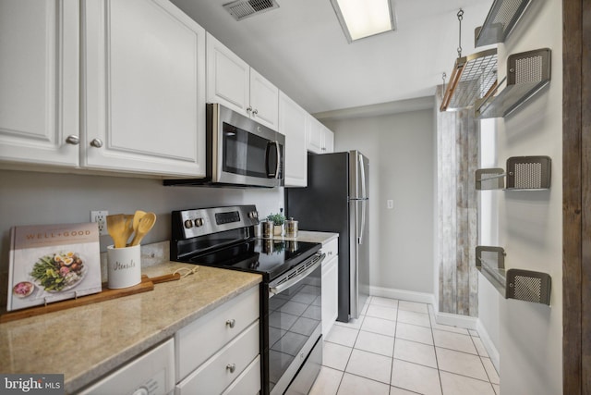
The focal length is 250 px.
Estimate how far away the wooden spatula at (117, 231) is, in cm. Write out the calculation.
Opposite edges: (118, 213), (118, 248)
Real size across the view ≈ 14.3 cm
Apparent size = 248 - 213 = 35 px
Depth = focal length × real size / apparent size = 250 × 14.3 / 35 = 102.1 cm
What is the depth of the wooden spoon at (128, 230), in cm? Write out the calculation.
Opposite edges: (127, 214), (128, 246)
Real size across the view ≈ 13.7 cm
Apparent size = √((128 - 127)² + (246 - 214)²) = 32 px
Depth = focal length × real size / apparent size = 250 × 13.7 / 32 = 107.0 cm
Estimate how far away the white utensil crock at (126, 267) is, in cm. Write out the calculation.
Opposite edges: (124, 247), (124, 288)
Real size across the view ≈ 16.6 cm
Apparent size = 288 - 247 = 41 px
Depth = focal length × real size / apparent size = 250 × 16.6 / 41 = 101.2 cm
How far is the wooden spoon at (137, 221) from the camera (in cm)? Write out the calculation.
Opposite edges: (145, 211), (133, 230)
Real size across the view ≈ 9.4 cm
Apparent size = √((145 - 133)² + (230 - 211)²) = 22 px
Depth = focal length × real size / apparent size = 250 × 9.4 / 22 = 106.8 cm
